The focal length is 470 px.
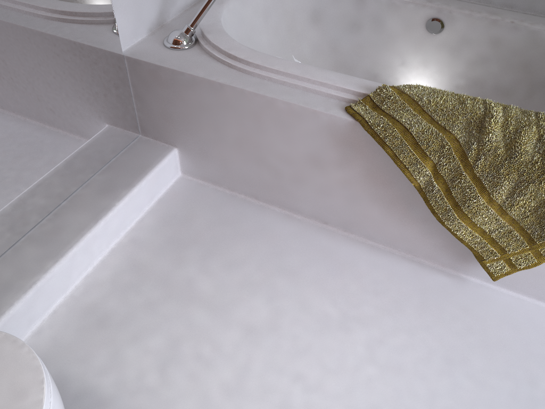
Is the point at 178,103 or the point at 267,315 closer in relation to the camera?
the point at 267,315

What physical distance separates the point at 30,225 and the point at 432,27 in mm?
1638

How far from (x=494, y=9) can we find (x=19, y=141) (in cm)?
174

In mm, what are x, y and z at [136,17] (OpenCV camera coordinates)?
(-454, -623, 1576)

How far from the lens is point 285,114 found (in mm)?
1417

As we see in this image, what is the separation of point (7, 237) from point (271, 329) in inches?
31.5

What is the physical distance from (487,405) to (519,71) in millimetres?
1285

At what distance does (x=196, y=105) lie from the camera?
155cm

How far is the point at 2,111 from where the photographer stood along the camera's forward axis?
1.20 m

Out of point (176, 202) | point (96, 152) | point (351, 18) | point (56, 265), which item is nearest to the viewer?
point (56, 265)

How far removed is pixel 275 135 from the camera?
58.5 inches

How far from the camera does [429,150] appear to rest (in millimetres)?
1243

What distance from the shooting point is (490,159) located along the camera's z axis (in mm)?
1198

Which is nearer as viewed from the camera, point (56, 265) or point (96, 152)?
point (56, 265)

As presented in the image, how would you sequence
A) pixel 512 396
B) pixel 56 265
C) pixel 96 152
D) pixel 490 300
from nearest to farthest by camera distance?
pixel 512 396
pixel 56 265
pixel 490 300
pixel 96 152

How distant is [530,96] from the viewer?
6.16ft

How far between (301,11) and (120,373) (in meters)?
1.59

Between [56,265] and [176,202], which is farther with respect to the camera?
[176,202]

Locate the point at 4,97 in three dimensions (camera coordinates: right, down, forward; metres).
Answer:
(-0.68, -0.27, 1.19)

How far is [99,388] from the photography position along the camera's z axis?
4.01 ft

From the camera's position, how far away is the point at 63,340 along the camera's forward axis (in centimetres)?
131

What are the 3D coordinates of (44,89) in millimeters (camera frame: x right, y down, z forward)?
(-627, -315, 1298)

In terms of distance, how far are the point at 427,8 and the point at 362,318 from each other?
1.25 meters
